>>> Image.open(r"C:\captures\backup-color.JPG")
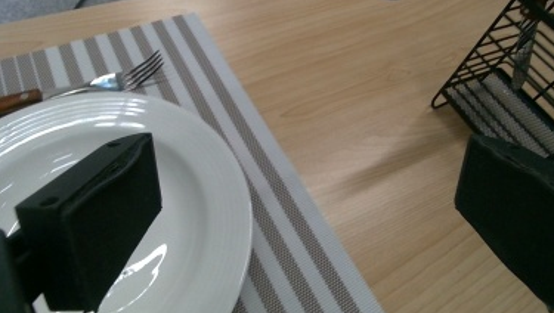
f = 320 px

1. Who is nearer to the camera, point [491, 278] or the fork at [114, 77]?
point [491, 278]
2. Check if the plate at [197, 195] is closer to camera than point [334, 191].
yes
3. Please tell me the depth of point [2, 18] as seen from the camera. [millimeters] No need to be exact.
roughly 1193 millimeters
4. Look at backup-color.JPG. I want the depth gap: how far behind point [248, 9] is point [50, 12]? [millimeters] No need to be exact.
roughly 868 millimeters
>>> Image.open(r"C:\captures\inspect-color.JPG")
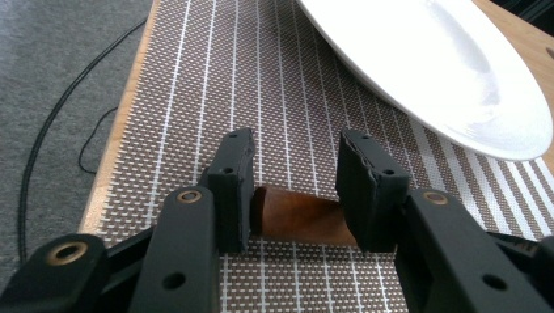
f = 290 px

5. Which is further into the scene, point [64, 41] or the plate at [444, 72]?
point [64, 41]
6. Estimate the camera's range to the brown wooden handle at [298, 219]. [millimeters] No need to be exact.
roughly 89 millimeters
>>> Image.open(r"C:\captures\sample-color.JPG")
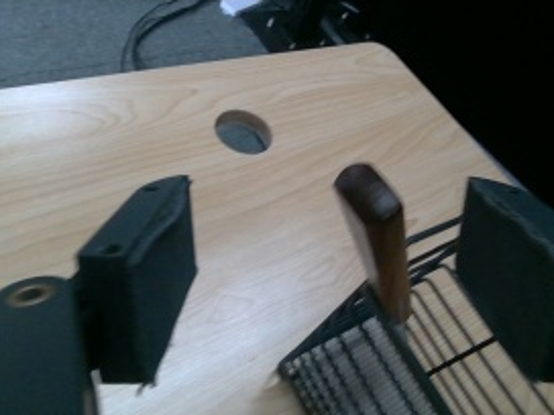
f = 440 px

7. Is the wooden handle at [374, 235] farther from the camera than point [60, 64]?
no
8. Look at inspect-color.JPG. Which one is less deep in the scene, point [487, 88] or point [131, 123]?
point [131, 123]
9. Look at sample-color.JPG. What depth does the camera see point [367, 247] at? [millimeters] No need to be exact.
roughly 108 millimeters
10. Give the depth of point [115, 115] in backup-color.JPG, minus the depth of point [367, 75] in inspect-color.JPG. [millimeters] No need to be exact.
132 millimeters
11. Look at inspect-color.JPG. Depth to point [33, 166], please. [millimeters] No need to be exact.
roughly 698 millimeters
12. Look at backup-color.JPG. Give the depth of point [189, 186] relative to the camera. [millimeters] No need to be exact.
roughly 234 millimeters
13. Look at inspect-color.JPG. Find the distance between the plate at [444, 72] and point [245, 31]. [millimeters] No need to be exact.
roughly 158 millimeters
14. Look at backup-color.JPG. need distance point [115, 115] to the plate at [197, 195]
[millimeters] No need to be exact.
roughly 89 millimeters
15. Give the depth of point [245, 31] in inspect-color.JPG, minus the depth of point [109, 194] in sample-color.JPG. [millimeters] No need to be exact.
-150 millimeters
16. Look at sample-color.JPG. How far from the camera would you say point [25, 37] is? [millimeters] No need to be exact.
roughly 1247 millimeters
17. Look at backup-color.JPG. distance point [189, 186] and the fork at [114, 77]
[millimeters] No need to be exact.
roughly 144 millimeters
